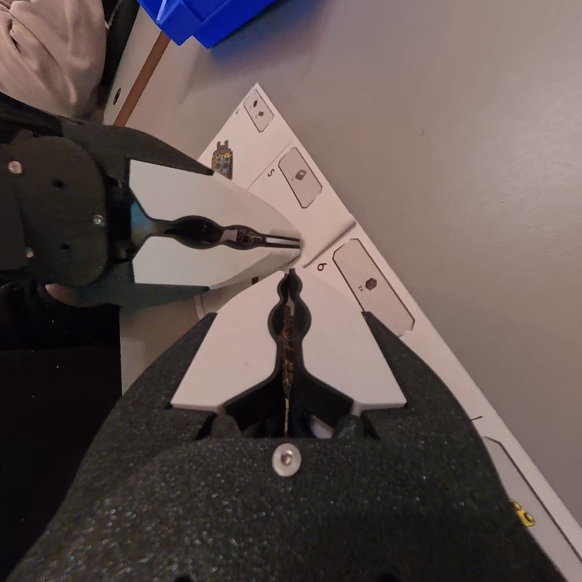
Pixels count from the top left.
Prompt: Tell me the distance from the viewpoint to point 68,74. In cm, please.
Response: Approximately 47.9cm.

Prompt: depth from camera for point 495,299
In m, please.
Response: Approximately 0.093m.

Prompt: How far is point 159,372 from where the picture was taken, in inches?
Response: Approximately 2.8in.

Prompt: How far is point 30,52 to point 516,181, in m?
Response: Approximately 0.760m.

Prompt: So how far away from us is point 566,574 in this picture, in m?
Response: Approximately 0.071m.

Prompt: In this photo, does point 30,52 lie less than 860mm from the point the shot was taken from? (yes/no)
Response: Yes.

